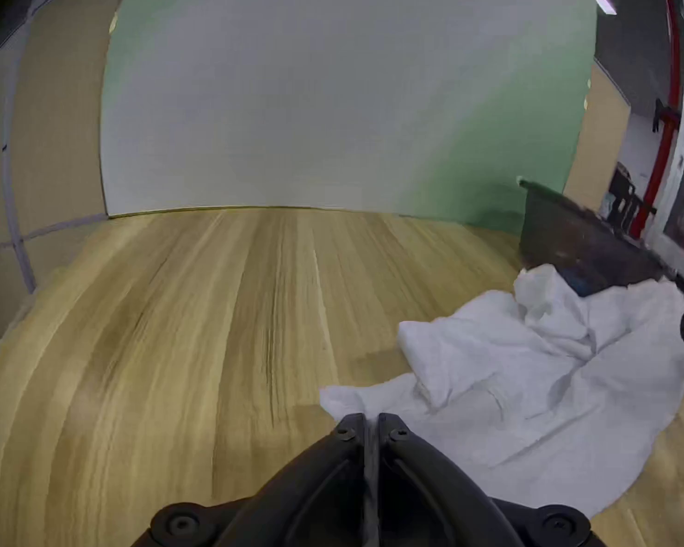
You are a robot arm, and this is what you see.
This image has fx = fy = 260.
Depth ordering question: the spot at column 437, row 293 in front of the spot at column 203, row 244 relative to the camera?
yes
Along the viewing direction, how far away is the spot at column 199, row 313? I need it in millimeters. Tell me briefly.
231 mm from the camera.
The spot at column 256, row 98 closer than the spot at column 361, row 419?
no
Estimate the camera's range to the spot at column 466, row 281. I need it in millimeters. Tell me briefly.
344 mm from the camera.
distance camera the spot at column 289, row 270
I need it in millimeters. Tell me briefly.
Roughly 314 mm from the viewpoint.
